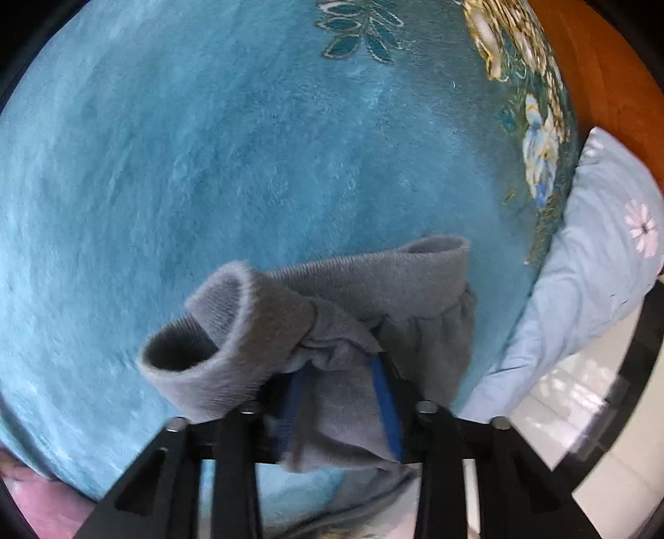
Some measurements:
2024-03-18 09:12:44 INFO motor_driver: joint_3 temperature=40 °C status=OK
So which is further, the surface at [426, 162] or the point located at [208, 165]?
The surface at [426, 162].

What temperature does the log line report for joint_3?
40 °C

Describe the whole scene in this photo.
A black gripper reaches in from the bottom of the view over a large, plush blue surface with a floral pattern near its edge. A grey piece of knitted fabric lies bunched up near the middle. Off to the right are a pale blue fabric item with a pink flower, some orange-brown wood and a light tiled floor with a dark band.

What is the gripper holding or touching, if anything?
Grey knitted fabric

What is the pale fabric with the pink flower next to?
It is next to the plush blue surface, on its right side.

